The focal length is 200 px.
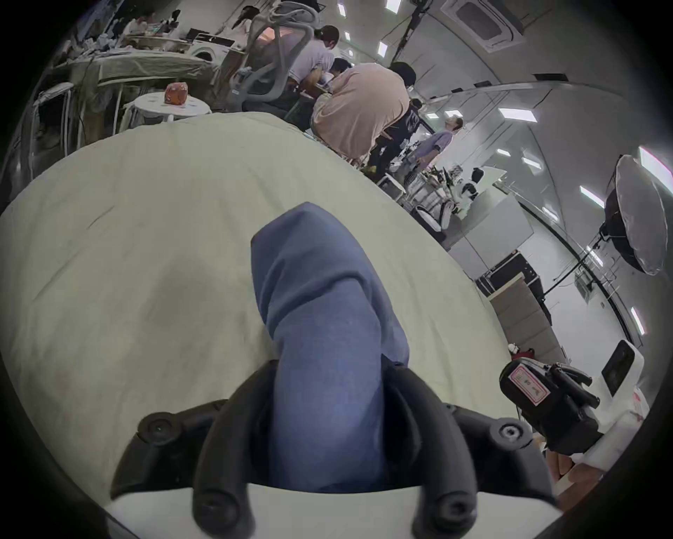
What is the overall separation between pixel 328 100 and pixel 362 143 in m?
0.340

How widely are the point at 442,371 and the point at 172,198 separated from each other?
0.495 metres

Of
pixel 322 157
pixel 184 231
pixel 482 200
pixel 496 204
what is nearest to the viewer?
pixel 184 231

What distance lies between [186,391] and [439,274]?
0.729 metres

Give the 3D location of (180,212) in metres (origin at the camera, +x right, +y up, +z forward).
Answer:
(-0.178, 0.066, 0.176)

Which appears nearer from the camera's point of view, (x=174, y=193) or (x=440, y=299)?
(x=174, y=193)

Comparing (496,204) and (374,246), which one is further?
(496,204)

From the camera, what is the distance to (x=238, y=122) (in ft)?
1.453

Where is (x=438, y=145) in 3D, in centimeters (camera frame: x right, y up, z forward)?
(113.8, 139.5, 176.5)

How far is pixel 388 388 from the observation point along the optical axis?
75mm

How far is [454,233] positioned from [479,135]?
376.6 centimetres

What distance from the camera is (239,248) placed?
0.206 m

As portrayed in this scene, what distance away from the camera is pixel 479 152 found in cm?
417.2

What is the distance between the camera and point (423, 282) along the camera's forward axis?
0.499m

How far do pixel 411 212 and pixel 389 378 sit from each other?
11.430ft

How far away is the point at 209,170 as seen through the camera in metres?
0.248

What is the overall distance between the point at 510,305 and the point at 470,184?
7.167ft

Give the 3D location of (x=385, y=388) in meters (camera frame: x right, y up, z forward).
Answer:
(0.021, -0.052, 0.077)

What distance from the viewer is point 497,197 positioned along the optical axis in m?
2.632

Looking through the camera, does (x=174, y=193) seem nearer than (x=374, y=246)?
Yes

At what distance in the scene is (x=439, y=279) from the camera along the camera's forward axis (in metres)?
0.616

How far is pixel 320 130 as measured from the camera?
3.213 feet

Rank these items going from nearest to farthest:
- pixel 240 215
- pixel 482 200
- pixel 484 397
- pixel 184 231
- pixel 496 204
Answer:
pixel 184 231 → pixel 240 215 → pixel 484 397 → pixel 496 204 → pixel 482 200
